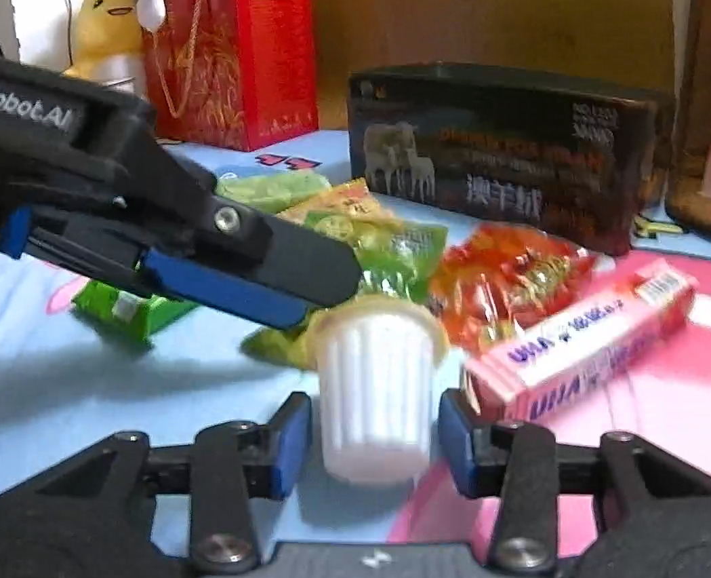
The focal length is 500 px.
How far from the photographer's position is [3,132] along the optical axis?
0.069 metres

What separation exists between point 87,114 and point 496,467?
9.9 centimetres

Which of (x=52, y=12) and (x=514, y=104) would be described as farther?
(x=52, y=12)

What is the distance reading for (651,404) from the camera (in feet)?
0.496

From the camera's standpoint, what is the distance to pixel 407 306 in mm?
137

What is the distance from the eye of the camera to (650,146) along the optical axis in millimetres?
226

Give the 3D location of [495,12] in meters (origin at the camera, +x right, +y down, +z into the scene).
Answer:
(0.125, -0.250, 0.395)

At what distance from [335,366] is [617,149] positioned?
0.606 ft

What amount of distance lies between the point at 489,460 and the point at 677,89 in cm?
41.6

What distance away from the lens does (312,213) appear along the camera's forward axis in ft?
0.850

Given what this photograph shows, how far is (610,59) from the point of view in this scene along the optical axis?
0.363 metres

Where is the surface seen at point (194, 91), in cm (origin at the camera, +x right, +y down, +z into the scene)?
(-17.2, -20.8, 48.9)

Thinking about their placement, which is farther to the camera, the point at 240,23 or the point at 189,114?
the point at 189,114

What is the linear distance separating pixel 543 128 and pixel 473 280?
9.8 cm

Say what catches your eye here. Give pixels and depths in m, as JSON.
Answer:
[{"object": "white ribbed jelly cup", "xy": [375, 391], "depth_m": 0.120}, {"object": "red box", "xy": [243, 52], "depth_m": 0.424}]

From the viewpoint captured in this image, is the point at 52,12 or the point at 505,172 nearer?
the point at 505,172

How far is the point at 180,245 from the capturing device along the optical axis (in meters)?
0.106

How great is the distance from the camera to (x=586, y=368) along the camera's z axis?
0.153 meters
